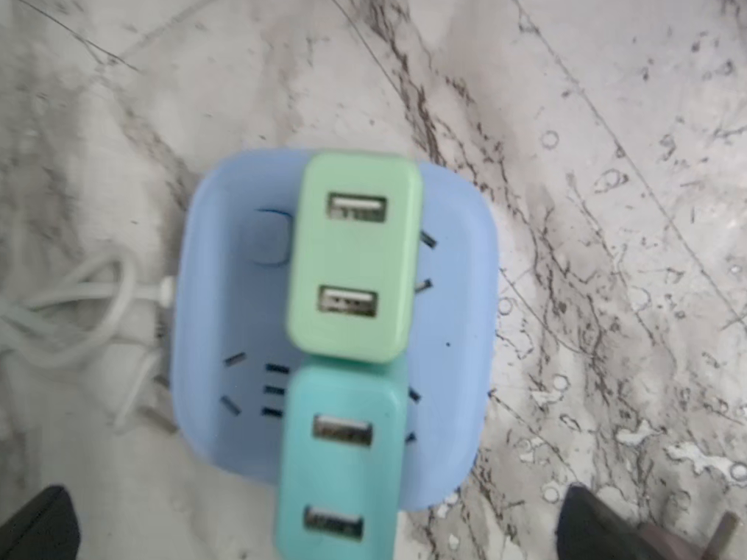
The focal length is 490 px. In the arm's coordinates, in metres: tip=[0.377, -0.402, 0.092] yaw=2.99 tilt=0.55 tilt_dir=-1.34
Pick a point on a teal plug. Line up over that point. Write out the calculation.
Teal plug: at (345, 402)
Where the gripper would land: (315, 498)
Offset right in the picture ≈ 0.007 m
Offset up in the picture ≈ 0.019 m
Picture right, in the arm's axes = (cos(yaw), sin(yaw)) = (cos(2.99), sin(2.99)) = (-0.989, 0.151)
Picture up, in the arm's axes = (-sin(yaw), cos(yaw)) = (-0.151, -0.989)
Move = offset right · picture right + offset up · picture up = 0.007 · (-0.989, 0.151) + 0.019 · (-0.151, -0.989) = (-0.010, -0.018) m
New position = tip + move = (0.377, -0.402) + (-0.010, -0.018) = (0.367, -0.420) m
Length of the move = √((-0.010)² + (-0.018)²) = 0.021 m
Lined up already (within 0.02 m)? 0.021 ≥ 0.02, so no
